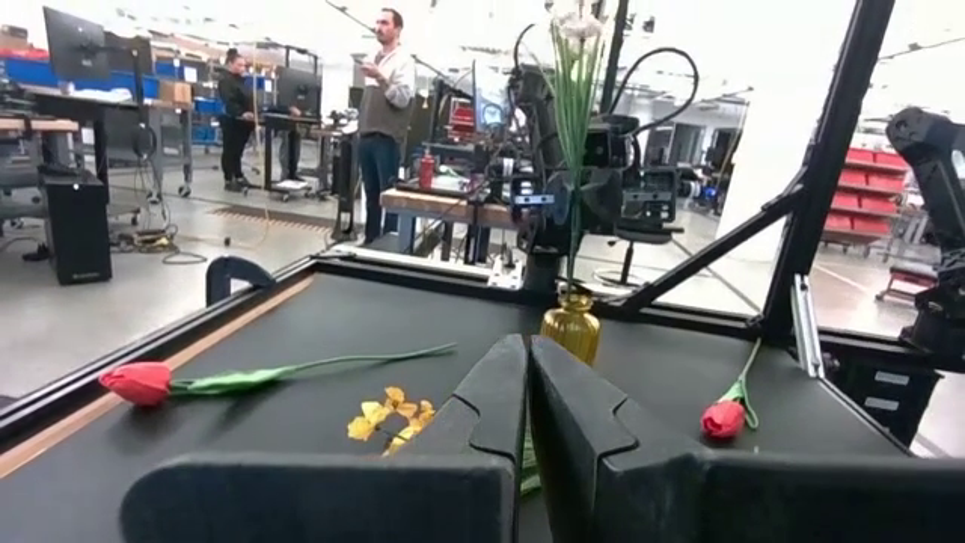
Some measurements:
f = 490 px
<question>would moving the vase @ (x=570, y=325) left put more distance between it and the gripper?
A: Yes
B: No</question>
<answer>B</answer>
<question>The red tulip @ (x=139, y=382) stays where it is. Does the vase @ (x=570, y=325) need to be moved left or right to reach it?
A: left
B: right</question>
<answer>A</answer>
